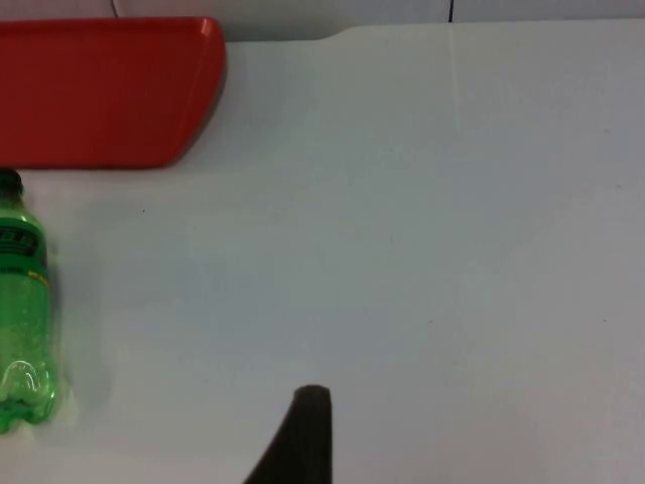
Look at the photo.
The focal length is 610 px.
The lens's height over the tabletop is 15.3 in.
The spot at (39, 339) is 1.4 in above the tabletop.
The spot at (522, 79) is 0.0 in above the tabletop.
